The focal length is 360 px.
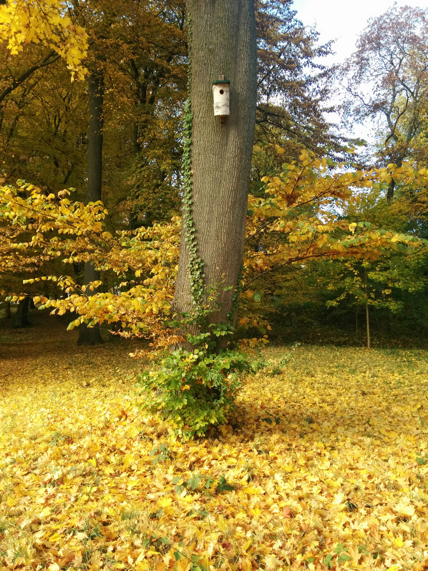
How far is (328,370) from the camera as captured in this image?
9406mm

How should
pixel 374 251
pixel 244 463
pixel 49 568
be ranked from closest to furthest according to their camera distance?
pixel 49 568 < pixel 244 463 < pixel 374 251

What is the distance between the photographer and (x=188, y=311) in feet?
12.7

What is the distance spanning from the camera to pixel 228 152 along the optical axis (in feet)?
12.9

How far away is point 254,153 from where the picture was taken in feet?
52.3

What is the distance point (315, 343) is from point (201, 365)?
15.2m

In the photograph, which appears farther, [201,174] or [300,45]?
[300,45]

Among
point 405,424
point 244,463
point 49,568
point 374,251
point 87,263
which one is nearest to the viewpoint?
point 49,568

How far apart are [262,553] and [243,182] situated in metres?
3.32

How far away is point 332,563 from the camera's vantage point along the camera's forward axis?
84.3 inches

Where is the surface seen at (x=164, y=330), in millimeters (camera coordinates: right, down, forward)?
(-511, 461, 3762)

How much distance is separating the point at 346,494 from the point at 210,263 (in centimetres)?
242

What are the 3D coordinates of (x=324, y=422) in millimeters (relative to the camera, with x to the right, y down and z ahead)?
(1430, 1779, 4723)

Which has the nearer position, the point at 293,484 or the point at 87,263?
the point at 293,484

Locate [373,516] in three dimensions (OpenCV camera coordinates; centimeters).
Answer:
(114, 165, 260)

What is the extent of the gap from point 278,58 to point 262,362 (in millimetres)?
11870

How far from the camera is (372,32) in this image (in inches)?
749

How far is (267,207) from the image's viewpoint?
4.11 metres

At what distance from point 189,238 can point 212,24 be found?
7.68 feet

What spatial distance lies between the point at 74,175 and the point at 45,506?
14.9m

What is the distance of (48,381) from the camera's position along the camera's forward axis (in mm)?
8711

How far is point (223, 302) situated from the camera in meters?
3.92

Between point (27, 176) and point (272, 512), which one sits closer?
point (272, 512)
